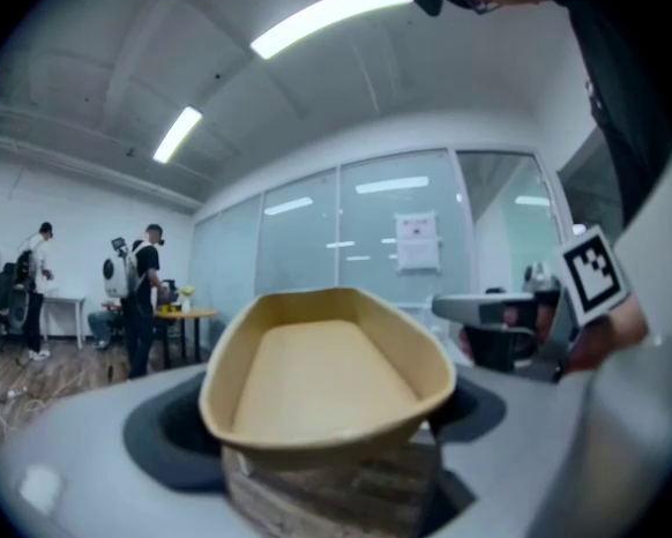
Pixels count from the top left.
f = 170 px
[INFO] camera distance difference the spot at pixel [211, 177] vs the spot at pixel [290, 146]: 0.75 metres
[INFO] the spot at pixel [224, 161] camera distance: 2.60 metres
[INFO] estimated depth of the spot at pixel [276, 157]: 2.06 metres
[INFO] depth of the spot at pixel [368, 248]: 1.43 metres
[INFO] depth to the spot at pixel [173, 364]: 1.43 metres
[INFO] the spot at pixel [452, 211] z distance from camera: 1.22 metres
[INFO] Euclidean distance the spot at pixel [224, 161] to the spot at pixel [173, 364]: 3.38 metres
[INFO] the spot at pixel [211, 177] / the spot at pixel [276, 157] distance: 1.78 metres
